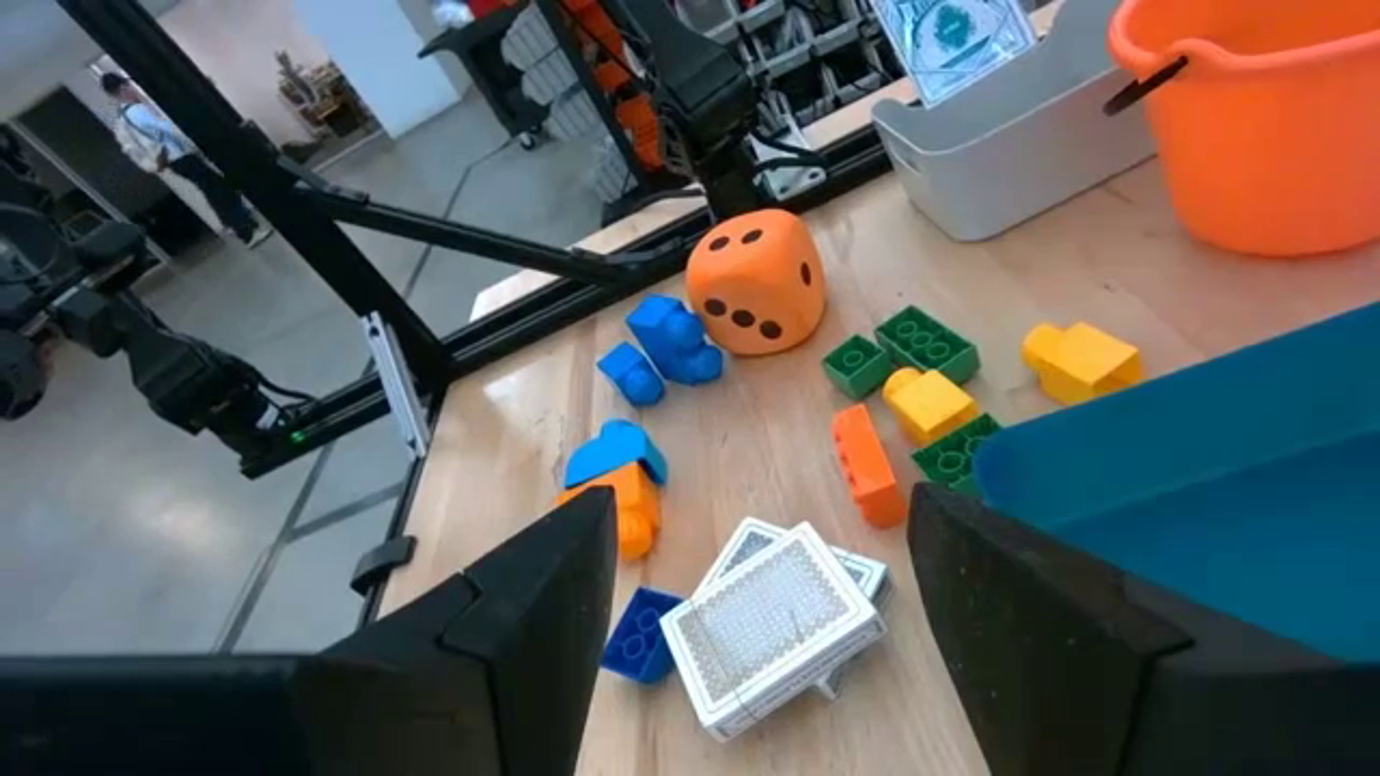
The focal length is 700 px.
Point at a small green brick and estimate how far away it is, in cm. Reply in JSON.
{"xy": [854, 365], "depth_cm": 44.0}
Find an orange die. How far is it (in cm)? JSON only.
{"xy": [755, 272], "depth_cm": 48.2}
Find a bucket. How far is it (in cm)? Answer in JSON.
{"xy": [1258, 67], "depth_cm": 28.9}
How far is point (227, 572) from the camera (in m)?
2.413
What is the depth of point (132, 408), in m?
4.274
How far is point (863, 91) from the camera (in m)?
2.088
